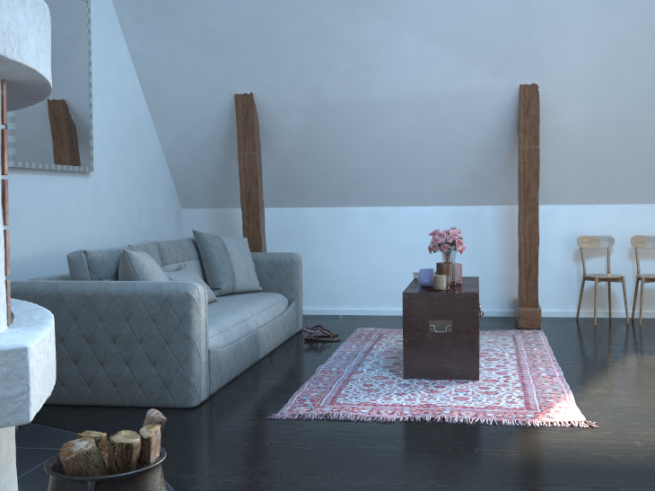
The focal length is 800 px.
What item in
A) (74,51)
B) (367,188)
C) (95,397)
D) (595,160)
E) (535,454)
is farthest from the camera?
(367,188)

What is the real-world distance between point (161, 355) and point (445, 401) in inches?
55.7

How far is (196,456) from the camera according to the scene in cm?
324

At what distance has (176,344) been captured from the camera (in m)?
3.94

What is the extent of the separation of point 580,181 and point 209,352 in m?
3.67

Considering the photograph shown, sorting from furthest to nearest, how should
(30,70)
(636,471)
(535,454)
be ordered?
(535,454) > (636,471) > (30,70)

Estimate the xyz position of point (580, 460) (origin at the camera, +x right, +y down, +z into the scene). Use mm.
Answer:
(981, 829, 3068)

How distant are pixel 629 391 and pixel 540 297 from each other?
2640 mm

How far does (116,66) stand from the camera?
235 inches

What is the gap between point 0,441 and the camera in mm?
2298

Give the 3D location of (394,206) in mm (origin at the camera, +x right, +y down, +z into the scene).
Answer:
(584, -337, 6908)

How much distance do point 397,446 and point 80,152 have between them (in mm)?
3199

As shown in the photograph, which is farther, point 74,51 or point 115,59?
point 115,59

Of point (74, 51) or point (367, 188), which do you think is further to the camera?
point (367, 188)

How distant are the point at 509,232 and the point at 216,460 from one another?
4177mm

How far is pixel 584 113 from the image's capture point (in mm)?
5979

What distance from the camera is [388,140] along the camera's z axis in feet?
21.1

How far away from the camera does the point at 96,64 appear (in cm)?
566

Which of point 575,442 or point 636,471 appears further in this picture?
point 575,442

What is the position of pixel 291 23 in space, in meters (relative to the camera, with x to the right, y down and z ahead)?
(-0.27, -1.63, 5.80)

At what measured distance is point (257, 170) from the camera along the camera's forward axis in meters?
6.42

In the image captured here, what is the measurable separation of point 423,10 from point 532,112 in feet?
3.74

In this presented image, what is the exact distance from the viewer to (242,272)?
5.81 m
